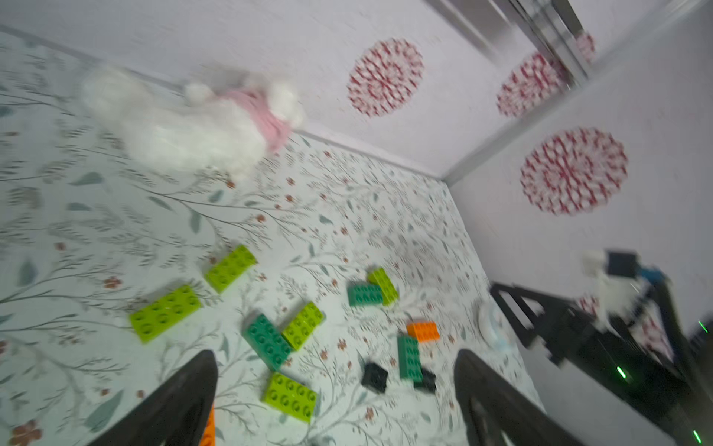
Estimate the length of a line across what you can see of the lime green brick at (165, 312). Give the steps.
Real size ≈ 3.1 cm
Edge pixels: (158, 300), (173, 325)
Size in the image = √((173 - 158)² + (325 - 300)²) = 29 px
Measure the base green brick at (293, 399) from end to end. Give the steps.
Real size ≈ 6.6 cm
Edge pixels: (268, 386), (313, 409)
Size in the image = √((313 - 268)² + (409 - 386)²) = 51 px
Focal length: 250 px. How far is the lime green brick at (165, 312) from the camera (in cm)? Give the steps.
Distance = focal length · real size / size in the image = 250 · 3.1 / 29 = 26.7 cm
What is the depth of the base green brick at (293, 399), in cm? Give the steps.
Distance = focal length · real size / size in the image = 250 · 6.6 / 51 = 32.4 cm
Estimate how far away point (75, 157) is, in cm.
32.2
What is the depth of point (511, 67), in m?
0.59
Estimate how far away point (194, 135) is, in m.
0.28
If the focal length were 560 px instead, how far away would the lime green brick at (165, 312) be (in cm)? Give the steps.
Distance = focal length · real size / size in the image = 560 · 3.1 / 29 = 59.9 cm
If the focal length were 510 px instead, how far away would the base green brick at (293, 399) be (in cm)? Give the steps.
Distance = focal length · real size / size in the image = 510 · 6.6 / 51 = 66.0 cm
